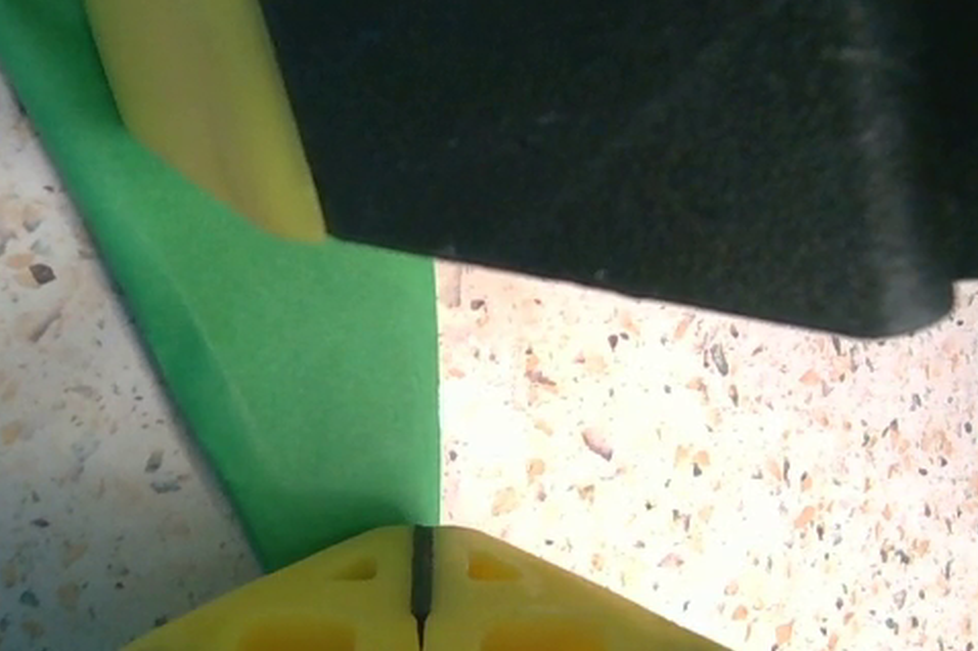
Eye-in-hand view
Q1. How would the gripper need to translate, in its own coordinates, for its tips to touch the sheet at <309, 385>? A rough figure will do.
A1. 0 in to the left, 1 in up and 0 in forward

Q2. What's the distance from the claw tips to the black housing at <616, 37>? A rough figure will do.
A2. 3 in

